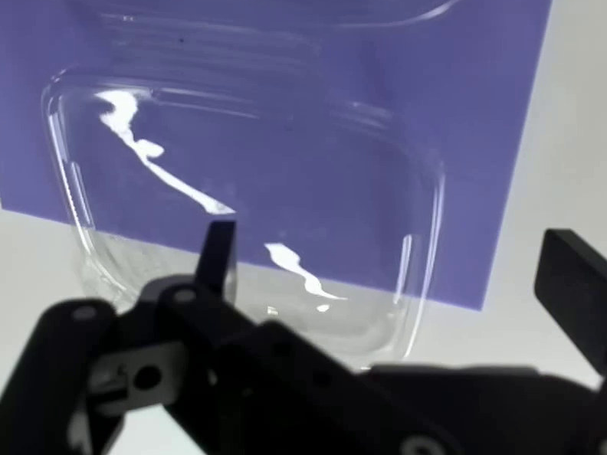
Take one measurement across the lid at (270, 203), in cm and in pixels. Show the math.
Physical span ≈ 20.1 cm
Edge pixels: (52, 151), (437, 243)
Span in pixels = √((437 - 52)² + (243 - 151)²) = 396 px
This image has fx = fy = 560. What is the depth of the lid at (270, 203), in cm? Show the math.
Depth = focal length × physical span / span in pixels = 560 × 20.1 / 396 = 28.4 cm
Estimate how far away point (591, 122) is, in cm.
20.9
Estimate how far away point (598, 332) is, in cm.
13.1
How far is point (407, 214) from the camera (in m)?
0.244
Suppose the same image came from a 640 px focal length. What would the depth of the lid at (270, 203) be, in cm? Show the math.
Depth = focal length × physical span / span in pixels = 640 × 20.1 / 396 = 32.5 cm
